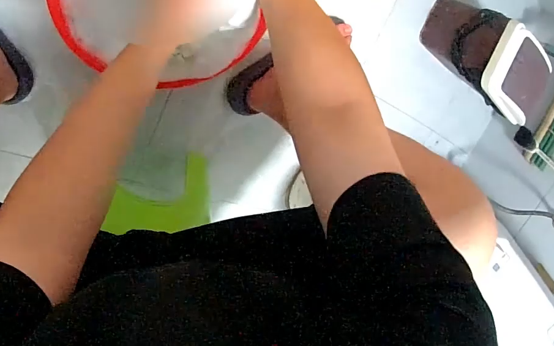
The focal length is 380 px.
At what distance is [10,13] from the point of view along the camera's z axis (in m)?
0.479

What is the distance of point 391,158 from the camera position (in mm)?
363

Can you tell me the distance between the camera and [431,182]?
44.1cm

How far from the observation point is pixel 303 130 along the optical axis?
0.398 metres

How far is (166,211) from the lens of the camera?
0.703 meters

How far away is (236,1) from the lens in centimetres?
47.5
